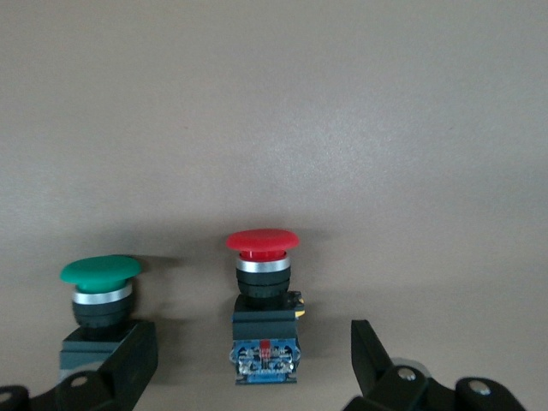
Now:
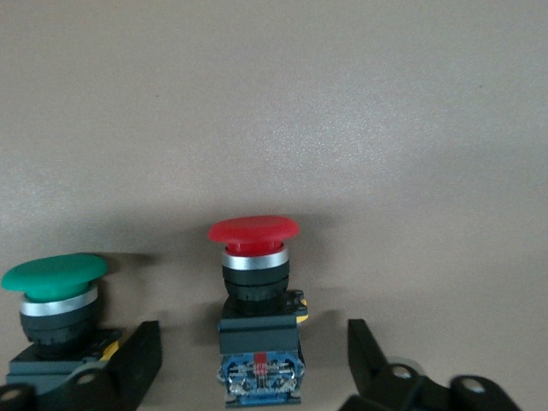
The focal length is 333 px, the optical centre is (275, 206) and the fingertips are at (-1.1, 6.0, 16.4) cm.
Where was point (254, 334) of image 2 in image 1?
[260, 324]
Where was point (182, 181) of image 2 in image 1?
[204, 198]
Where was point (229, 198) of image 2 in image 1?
[243, 213]
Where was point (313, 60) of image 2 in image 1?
[315, 101]
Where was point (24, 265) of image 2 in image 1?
[75, 263]
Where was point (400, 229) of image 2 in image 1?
[383, 242]
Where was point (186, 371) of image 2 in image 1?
[203, 354]
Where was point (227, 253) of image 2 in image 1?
[240, 258]
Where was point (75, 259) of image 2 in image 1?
[114, 260]
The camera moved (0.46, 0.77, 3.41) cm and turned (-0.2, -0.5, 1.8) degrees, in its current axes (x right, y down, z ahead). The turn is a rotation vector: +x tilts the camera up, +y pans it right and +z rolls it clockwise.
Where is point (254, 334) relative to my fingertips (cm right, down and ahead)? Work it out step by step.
Match in image 1: (260, 324)
Lens distortion: small, but the parallax is too slight for a reliable depth
Depth ≈ 14.0 cm
Right of the camera = (x - centre x) * depth / focal length = (254 - 275) * 14.0 / 333 = -0.9 cm
Down from the camera = (y - centre y) * depth / focal length = (334 - 206) * 14.0 / 333 = 5.4 cm
Offset = (right, down, depth) - fingertips = (-0.9, 5.4, 14.0) - (-1.1, 6.0, 16.4) = (0.2, -0.6, -2.4) cm
Is that point where the fingertips would close? yes
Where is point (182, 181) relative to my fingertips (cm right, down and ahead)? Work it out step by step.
Match in image 1: (204, 198)
Lens distortion: small
Without the rotation = (204, 198) rotated by (0.2, 0.5, -1.8) degrees = (207, 199)
Parallax in x = 207 - 182 = 25 px
Pixels from centre = 207 - 275 = -68 px
Depth = (focal length * move right - pixels from centre * move ahead) / parallax = (333 * 0.46 - (-68) * 3.41) / 25 = (153.18 - (-231.88)) / 25 = 385.06 / 25 = 15.4 cm
Right of the camera = (x - centre x) * depth / focal length = (182 - 275) * 15.4 / 333 = -4.3 cm
Down from the camera = (y - centre y) * depth / focal length = (181 - 206) * 15.4 / 333 = -1.2 cm
Offset = (right, down, depth) - fingertips = (-4.3, -1.2, 15.4) - (-1.1, 6.0, 16.4) = (-3.2, -7.2, -1.0) cm
Is that point where the fingertips would close? no
